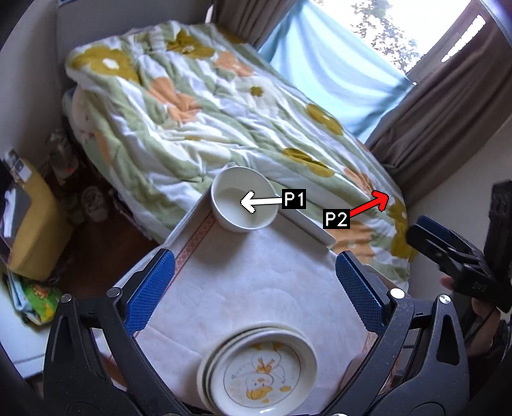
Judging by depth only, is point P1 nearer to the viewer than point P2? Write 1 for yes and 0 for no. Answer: 1
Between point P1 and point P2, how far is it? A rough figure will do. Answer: approx. 95cm
